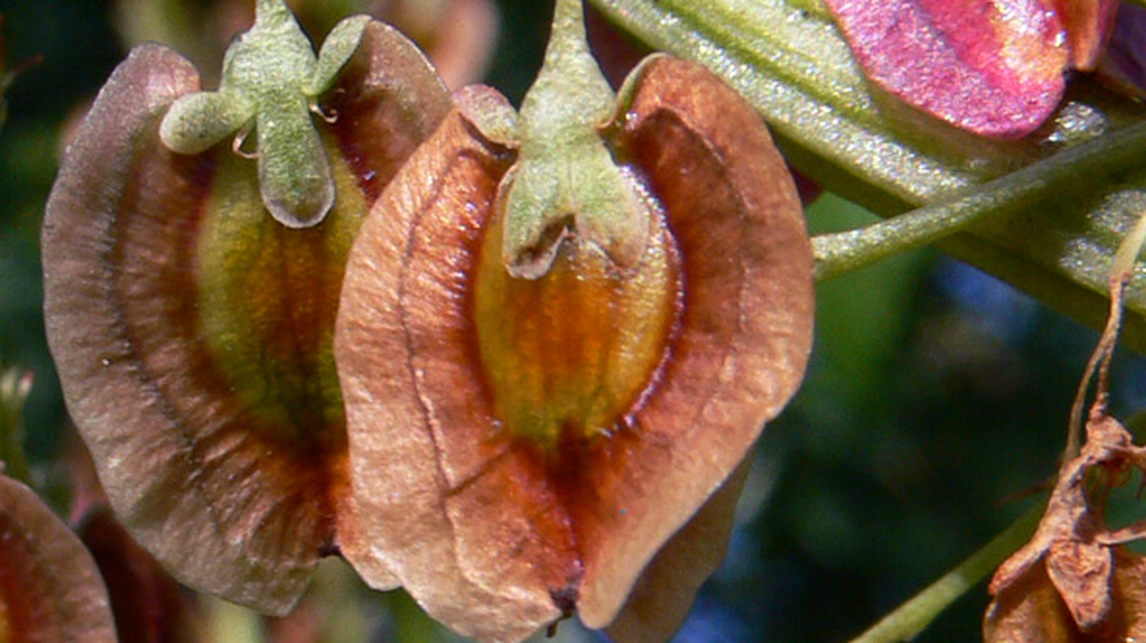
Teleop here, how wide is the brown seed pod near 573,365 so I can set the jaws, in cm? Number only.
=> 0.7
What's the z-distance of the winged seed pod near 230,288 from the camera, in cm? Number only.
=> 5.4
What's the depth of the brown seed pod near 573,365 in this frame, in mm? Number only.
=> 52
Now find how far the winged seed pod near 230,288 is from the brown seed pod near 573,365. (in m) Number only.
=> 0.007
